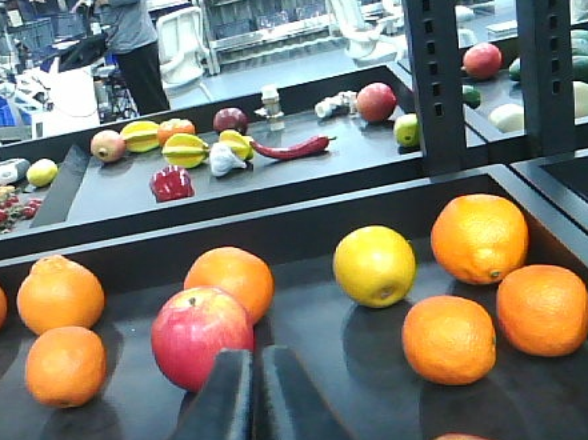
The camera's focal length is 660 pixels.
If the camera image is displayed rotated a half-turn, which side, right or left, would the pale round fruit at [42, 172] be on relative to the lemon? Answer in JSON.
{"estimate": "right"}
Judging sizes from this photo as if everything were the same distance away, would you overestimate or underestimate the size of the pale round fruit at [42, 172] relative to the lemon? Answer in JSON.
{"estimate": "underestimate"}
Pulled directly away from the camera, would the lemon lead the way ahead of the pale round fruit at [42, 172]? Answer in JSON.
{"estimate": "no"}
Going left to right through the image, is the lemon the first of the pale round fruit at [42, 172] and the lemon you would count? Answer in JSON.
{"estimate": "no"}
